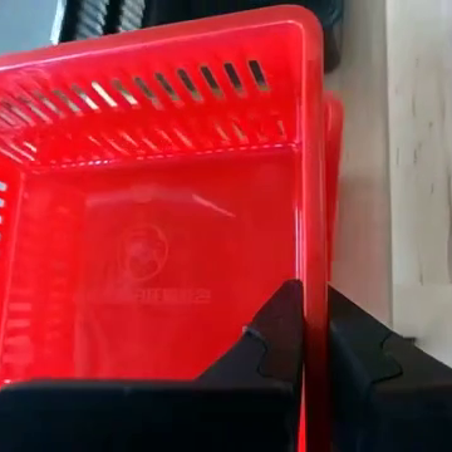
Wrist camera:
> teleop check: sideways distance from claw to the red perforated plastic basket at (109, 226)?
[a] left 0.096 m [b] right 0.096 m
a
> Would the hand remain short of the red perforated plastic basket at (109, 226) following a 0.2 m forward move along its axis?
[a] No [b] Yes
a
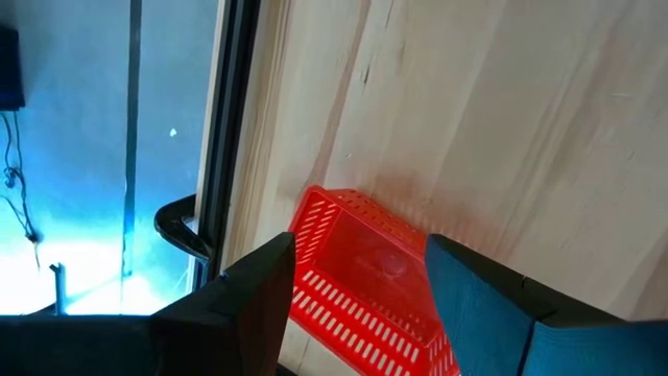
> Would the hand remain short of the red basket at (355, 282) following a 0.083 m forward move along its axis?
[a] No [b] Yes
b
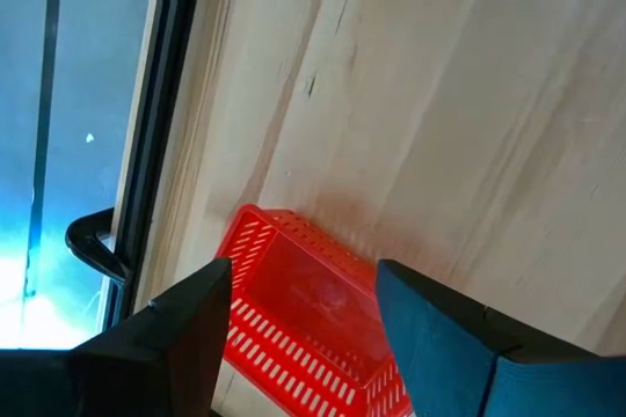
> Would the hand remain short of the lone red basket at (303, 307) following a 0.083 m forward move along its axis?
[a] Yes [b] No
a
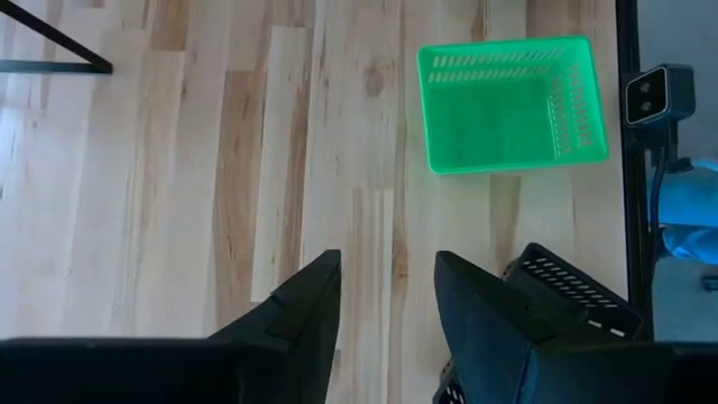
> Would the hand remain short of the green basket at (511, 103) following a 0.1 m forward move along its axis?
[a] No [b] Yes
b
